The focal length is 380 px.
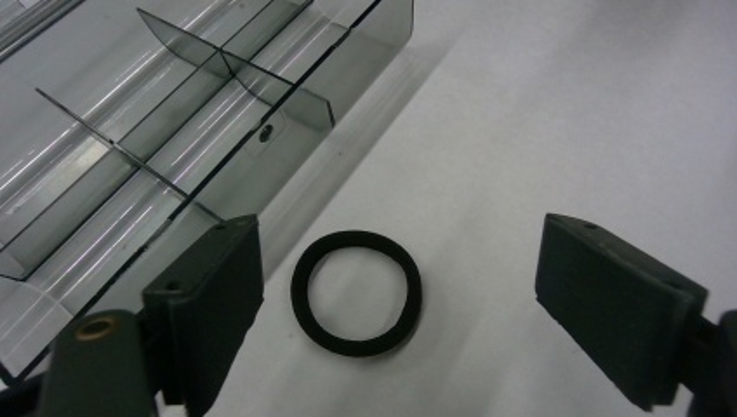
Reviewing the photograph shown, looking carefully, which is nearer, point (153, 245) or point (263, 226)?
point (153, 245)

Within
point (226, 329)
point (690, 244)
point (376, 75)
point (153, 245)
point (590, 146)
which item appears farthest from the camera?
point (376, 75)

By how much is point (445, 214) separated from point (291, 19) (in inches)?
5.06

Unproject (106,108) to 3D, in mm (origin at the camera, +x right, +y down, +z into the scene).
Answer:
(-133, -51, 191)

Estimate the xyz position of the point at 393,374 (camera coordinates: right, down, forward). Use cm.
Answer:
(0.8, 5.4, 12.3)

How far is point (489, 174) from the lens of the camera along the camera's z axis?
0.151 metres

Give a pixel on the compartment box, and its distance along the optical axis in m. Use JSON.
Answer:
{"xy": [174, 131], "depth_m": 0.172}

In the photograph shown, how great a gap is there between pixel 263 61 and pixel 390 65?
0.064 m

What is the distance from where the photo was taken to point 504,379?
119 mm

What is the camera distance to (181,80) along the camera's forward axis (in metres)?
0.190

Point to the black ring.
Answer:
(357,292)

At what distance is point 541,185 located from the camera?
5.79 inches

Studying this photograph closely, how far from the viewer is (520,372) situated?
4.69 inches

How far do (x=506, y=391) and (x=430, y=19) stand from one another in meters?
0.173

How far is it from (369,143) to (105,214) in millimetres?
119

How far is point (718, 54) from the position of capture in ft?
0.541

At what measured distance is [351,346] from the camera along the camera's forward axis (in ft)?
0.406

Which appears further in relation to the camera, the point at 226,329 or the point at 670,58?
the point at 670,58

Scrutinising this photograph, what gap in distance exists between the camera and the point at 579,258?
7.2 cm
